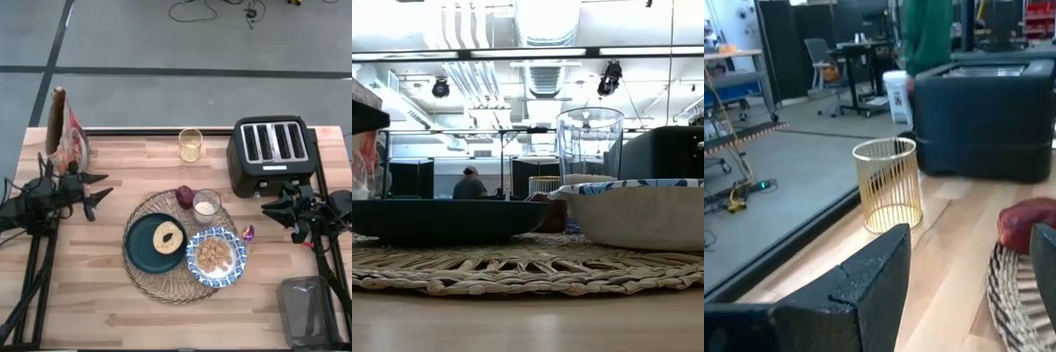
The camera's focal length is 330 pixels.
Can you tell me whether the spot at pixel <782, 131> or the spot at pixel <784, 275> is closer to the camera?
the spot at pixel <784, 275>
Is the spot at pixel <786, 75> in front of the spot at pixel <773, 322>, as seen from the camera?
no
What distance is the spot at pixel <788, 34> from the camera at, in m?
5.21 m
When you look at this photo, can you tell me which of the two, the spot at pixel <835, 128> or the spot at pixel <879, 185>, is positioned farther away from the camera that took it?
the spot at pixel <835, 128>
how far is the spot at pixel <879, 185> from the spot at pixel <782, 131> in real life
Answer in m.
4.31 m
